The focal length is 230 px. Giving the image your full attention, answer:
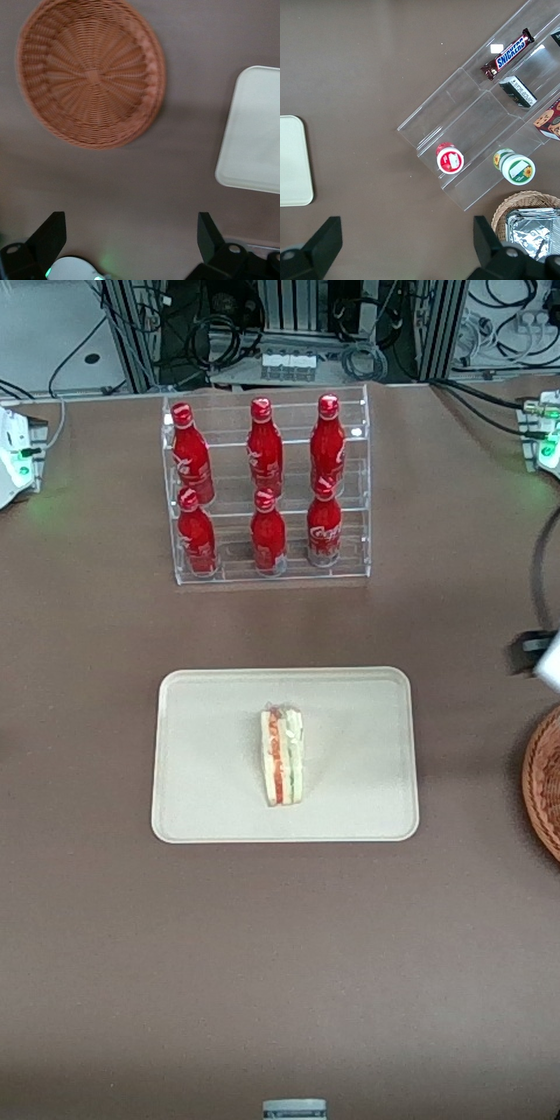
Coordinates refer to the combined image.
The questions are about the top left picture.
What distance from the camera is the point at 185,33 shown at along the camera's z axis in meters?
0.431

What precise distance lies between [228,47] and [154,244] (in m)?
0.517

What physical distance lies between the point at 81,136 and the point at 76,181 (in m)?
0.149

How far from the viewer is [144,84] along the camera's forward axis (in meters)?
0.457

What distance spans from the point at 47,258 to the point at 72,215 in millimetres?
536

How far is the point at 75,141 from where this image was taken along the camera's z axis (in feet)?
1.598

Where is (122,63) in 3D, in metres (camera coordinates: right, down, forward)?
(-0.034, -0.153, 0.458)

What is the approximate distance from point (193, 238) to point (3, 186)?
20.86 inches

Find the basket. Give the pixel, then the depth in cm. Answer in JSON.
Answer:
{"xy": [90, 73], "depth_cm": 47.4}

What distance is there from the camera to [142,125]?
1.472 feet

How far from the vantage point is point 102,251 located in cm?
65.0

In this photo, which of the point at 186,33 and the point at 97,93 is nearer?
the point at 186,33

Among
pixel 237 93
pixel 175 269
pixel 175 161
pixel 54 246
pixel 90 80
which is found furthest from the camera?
pixel 175 269

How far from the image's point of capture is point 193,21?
0.422 m

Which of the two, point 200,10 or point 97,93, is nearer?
point 200,10

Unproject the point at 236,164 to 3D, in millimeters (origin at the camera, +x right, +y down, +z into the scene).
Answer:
(217, 54, 498)

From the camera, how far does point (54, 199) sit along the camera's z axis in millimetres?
615

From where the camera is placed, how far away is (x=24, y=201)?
635 millimetres
